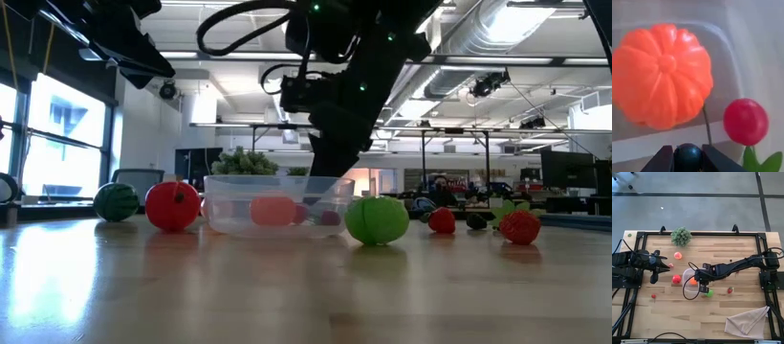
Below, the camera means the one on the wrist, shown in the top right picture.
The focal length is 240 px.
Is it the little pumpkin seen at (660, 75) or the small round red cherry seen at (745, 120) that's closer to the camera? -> little pumpkin
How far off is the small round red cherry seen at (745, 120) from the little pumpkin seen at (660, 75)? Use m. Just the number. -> 0.058
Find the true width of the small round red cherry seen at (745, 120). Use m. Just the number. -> 0.026
